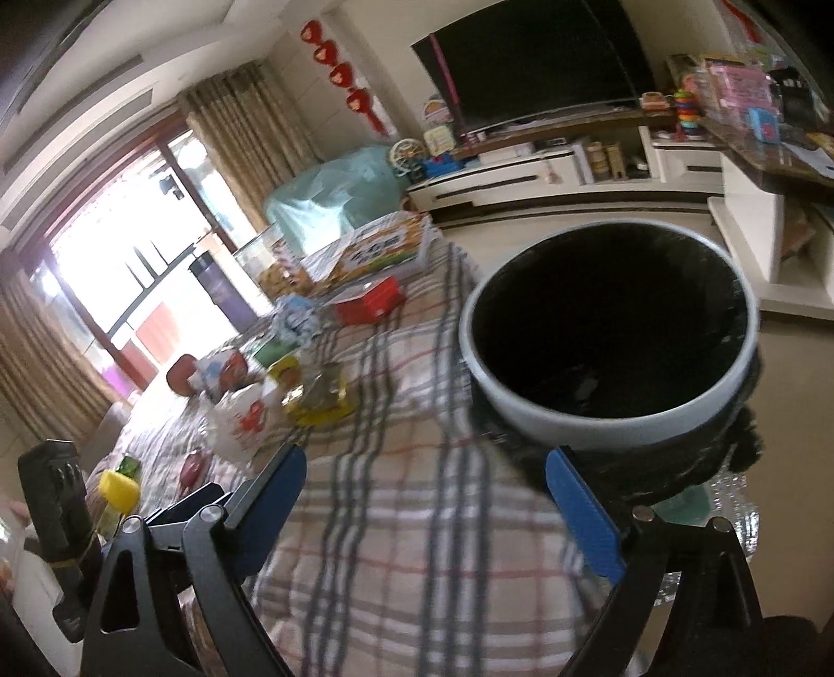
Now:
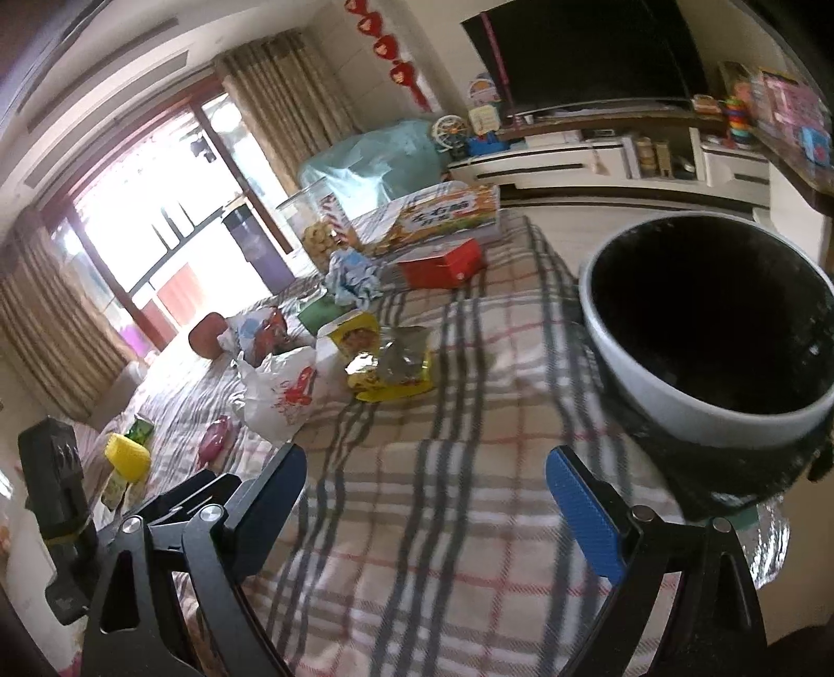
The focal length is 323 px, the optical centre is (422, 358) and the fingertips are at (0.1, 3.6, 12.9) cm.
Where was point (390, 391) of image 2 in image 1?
[322, 416]
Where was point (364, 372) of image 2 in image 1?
[291, 403]
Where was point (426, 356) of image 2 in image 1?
[342, 387]
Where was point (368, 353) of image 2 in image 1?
[300, 387]
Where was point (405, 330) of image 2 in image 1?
[328, 365]
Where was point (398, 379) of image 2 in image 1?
[326, 406]
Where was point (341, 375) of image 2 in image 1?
[281, 406]
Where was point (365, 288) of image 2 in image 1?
[306, 328]
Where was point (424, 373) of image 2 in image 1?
[341, 400]
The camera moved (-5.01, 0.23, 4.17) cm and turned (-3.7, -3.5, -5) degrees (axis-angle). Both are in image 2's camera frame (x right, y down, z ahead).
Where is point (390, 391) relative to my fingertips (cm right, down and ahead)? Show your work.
Same point in image 1: (322, 416)
Lens distortion: too large to triangulate
Depth by eye ≈ 22.1 cm
Right of the camera = (x - centre x) * depth / focal length = (390 - 422) * 22.1 / 323 = -2.2 cm
Down from the camera = (y - centre y) * depth / focal length = (391 - 358) * 22.1 / 323 = 2.3 cm
From the fingertips = (right, down, depth) - fingertips = (-2.2, 2.3, 22.1) - (0.1, 3.6, 12.9) = (-2.3, -1.3, 9.2) cm
Between the fingers? no
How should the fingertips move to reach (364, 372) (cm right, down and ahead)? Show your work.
Same point in image 1: (291, 403)
Lens distortion: too large to triangulate
Depth by eye ≈ 19.8 cm
Right of the camera = (x - centre x) * depth / focal length = (364 - 422) * 19.8 / 323 = -3.6 cm
Down from the camera = (y - centre y) * depth / focal length = (372 - 358) * 19.8 / 323 = 0.9 cm
From the fingertips = (right, down, depth) - fingertips = (-3.6, 0.9, 19.8) - (0.1, 3.6, 12.9) = (-3.7, -2.7, 6.9) cm
Between the fingers? no
